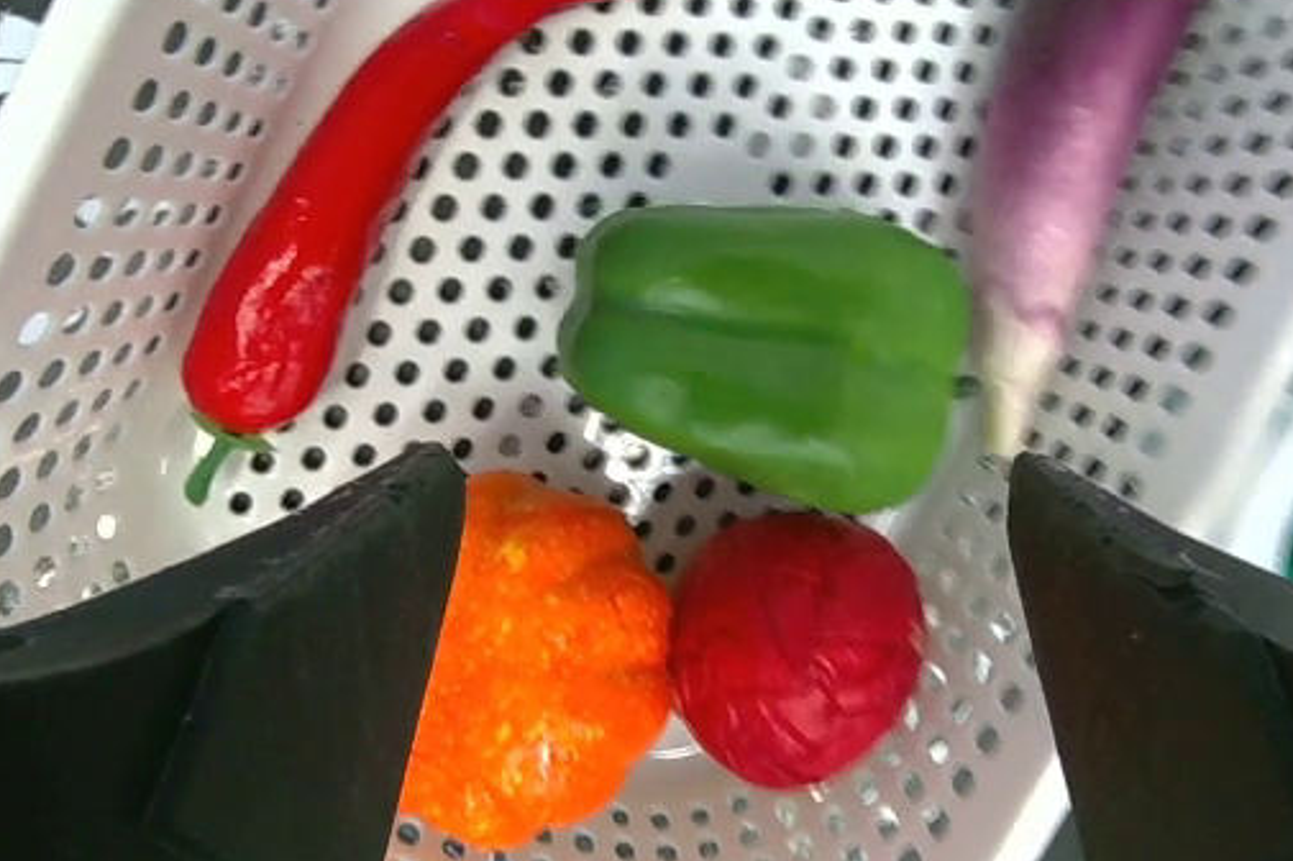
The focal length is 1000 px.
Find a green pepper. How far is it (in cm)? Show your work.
Pixel: (761, 352)
Edges: (571, 300), (953, 386)
Size in the image = √((953 - 571)² + (386 - 300)²) = 392 px
Real size ≈ 8.7 cm
Depth = focal length × real size / size in the image = 1000 × 8.7 / 392 = 22.2 cm
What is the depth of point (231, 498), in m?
0.249
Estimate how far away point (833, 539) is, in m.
0.242
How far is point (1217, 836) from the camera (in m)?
0.082
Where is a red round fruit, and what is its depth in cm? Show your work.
Pixel: (800, 644)
Edges: (669, 652), (923, 652)
Size in the image = 923 - 669 = 254 px
Real size ≈ 6.0 cm
Depth = focal length × real size / size in the image = 1000 × 6.0 / 254 = 23.6 cm
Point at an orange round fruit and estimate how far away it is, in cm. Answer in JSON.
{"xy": [544, 652], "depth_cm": 20.7}
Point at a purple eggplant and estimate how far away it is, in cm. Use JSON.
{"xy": [1094, 49], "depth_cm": 24.8}
